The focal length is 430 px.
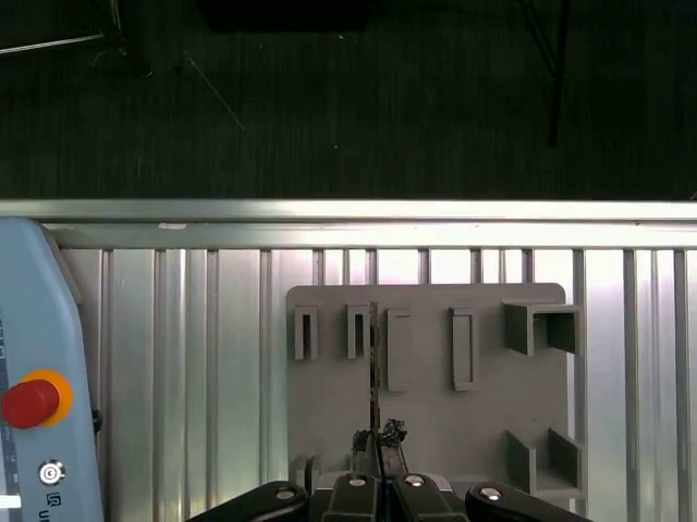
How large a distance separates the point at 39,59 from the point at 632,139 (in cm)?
161.6

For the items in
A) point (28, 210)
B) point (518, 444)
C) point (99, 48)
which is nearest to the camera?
point (518, 444)

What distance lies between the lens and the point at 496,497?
0.333 ft

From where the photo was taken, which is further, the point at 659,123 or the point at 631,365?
the point at 659,123

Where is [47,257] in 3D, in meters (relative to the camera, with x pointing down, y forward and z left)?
(-0.006, 0.290, 0.205)

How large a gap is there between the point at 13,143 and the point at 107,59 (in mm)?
336

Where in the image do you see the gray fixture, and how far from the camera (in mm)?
[436,435], 316 mm

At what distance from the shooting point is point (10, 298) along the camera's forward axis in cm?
28.5

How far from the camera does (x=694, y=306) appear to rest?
0.328 metres

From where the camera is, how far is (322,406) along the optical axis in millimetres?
314

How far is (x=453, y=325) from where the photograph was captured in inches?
12.18

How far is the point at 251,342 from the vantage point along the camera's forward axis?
0.320 m

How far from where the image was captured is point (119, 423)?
1.039 ft

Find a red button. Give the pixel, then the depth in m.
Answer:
(31, 400), 0.264 m

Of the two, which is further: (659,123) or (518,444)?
(659,123)

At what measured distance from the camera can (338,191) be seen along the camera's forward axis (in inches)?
45.17

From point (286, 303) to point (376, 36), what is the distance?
3.514ft

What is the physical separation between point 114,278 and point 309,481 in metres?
0.204

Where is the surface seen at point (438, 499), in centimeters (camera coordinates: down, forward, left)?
(5.5, 10.0, -2.1)
